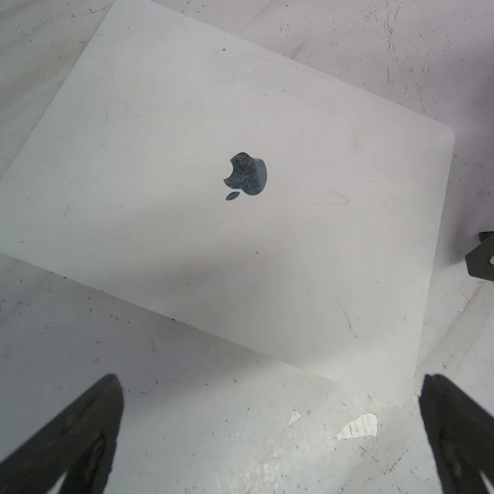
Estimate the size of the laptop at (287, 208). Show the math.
Actual size ≈ 30.5 cm
Endpoints: (43, 114), (432, 265)
Size in pixels = √((432 − 43)² + (265 − 114)²) = 417 px
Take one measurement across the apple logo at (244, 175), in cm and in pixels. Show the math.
Actual size ≈ 3.1 cm
Endpoints: (242, 152), (247, 193)
Size in pixels = √((247 − 242)² + (193 − 152)²) = 41 px
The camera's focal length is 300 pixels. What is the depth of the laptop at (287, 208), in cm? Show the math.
Distance from the camera = focal length × actual size ÷ size in pixels = 300 × 30.5 ÷ 417 = 21.9 cm
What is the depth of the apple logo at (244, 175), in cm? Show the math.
Distance from the camera = focal length × actual size ÷ size in pixels = 300 × 3.1 ÷ 41 = 22.7 cm
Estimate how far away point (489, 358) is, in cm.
22.7
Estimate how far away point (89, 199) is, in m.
0.21
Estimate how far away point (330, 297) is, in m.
0.21
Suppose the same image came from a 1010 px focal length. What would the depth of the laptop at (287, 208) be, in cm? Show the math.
Distance from the camera = focal length × actual size ÷ size in pixels = 1010 × 30.5 ÷ 417 = 73.9 cm
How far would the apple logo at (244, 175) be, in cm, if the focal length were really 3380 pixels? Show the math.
Distance from the camera = focal length × actual size ÷ size in pixels = 3380 × 3.1 ÷ 41 = 255.6 cm
